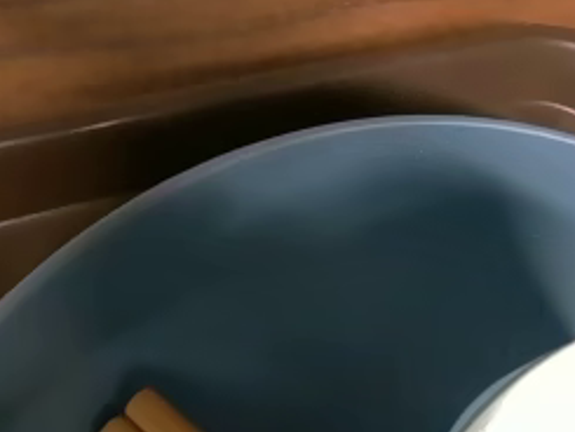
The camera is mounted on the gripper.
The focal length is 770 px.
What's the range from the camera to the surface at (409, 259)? about 16.0 cm
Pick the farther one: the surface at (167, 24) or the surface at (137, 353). the surface at (167, 24)
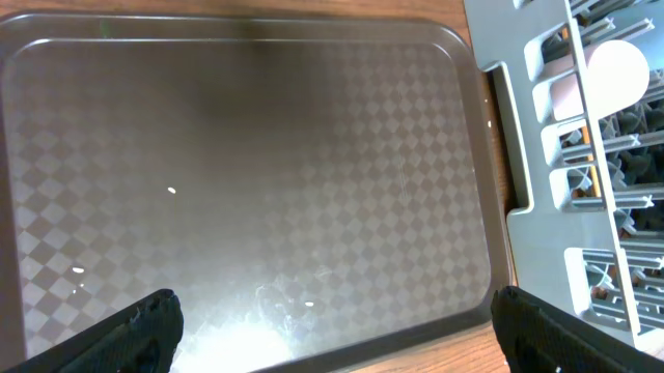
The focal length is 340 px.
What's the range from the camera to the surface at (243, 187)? about 27.4 cm
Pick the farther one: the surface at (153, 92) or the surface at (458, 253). the surface at (458, 253)
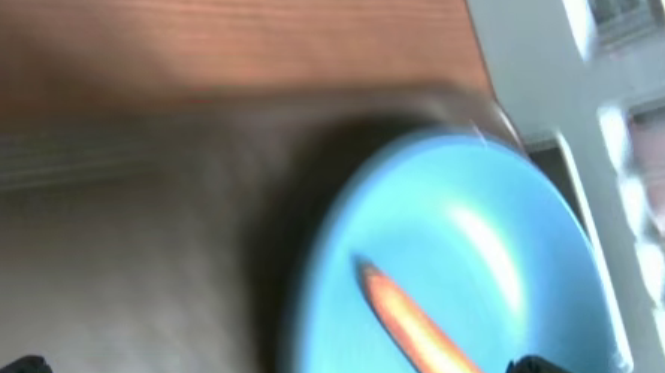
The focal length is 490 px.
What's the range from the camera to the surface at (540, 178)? about 26.4 cm
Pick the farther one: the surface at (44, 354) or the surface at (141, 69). the surface at (141, 69)
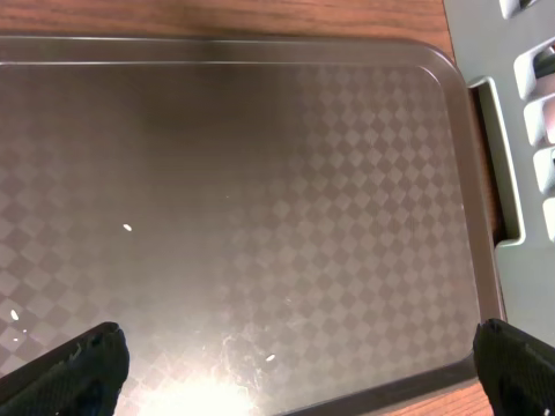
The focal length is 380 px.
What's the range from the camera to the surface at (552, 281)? about 28.7 cm
